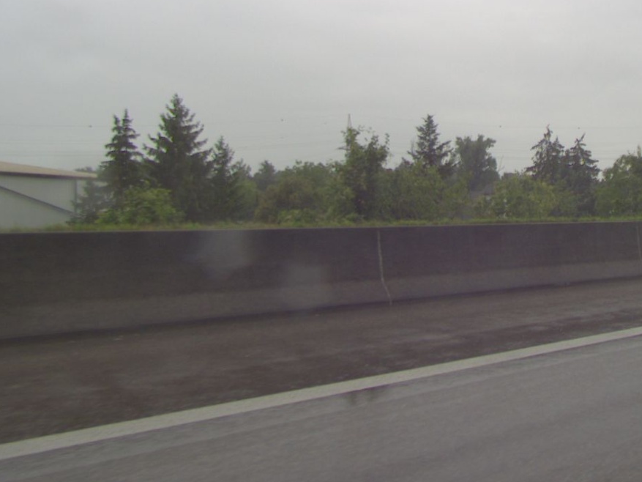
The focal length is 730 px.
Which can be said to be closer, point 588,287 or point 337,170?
point 588,287

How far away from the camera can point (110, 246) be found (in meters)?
9.20

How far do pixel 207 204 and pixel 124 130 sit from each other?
21.4 ft

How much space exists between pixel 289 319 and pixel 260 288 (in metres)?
0.59

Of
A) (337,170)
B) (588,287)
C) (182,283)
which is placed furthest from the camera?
(337,170)

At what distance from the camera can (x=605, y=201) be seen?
3739 cm

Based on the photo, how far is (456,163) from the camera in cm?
4804

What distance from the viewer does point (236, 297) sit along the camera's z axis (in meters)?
9.81

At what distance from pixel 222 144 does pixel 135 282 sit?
40123mm

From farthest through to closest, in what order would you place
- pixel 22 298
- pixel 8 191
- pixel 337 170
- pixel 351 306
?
pixel 8 191 → pixel 337 170 → pixel 351 306 → pixel 22 298

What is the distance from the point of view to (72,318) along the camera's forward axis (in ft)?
28.9

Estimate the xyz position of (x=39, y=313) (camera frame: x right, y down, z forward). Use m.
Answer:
(-3.03, 0.75, 8.69)

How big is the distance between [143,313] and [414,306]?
384 cm

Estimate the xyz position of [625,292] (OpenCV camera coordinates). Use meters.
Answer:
(5.20, 0.87, 11.88)

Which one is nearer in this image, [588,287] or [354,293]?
[354,293]

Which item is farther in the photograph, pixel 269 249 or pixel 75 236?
pixel 269 249

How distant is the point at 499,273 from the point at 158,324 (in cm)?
581

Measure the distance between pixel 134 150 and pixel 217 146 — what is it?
235 inches

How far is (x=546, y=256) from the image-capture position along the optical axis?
12896mm

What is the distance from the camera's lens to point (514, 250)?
1252 centimetres

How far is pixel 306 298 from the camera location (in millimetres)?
10320

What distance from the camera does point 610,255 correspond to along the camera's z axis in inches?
545

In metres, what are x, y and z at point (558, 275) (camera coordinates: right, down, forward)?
(4.33, 0.63, 12.84)
